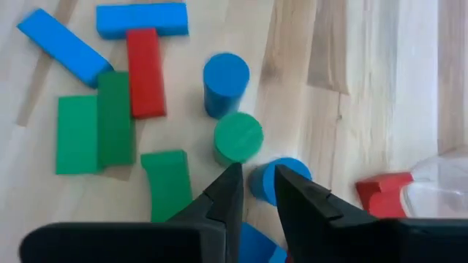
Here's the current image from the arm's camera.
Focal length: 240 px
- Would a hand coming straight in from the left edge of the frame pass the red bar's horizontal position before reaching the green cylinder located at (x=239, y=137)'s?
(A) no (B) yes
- B
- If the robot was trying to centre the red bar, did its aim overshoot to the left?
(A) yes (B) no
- B
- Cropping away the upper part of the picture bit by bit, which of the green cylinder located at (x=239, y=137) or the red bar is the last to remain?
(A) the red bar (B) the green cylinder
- B
